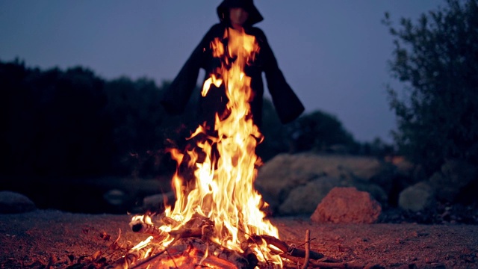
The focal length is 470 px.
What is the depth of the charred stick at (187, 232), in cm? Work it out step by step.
Opposite edges: (168, 233), (212, 228)
Physical span ~ 35.2 cm
Span in the image = sqrt((212 - 168)**2 + (233 - 228)**2) = 44 px
Depth = focal length * physical span / span in the image = 470 * 35.2 / 44 = 376.0 cm
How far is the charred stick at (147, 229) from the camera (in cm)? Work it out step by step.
Opposite edges: (130, 225), (161, 232)
Physical span ~ 26.7 cm
Span in the image = sqrt((161 - 130)**2 + (232 - 225)**2) = 32 px
Depth = focal length * physical span / span in the image = 470 * 26.7 / 32 = 392.2 cm
